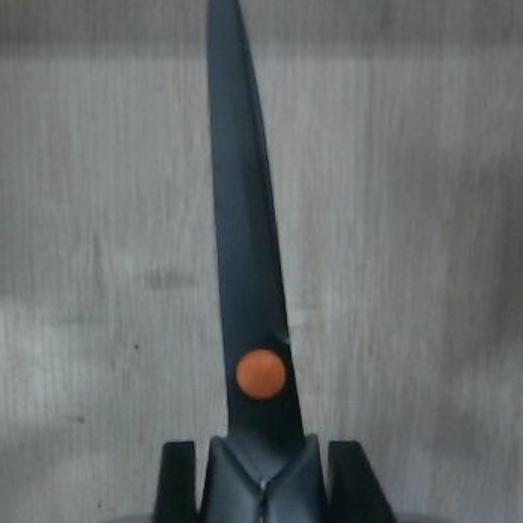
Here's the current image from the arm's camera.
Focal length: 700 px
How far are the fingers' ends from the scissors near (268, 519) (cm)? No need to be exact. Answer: 2cm.
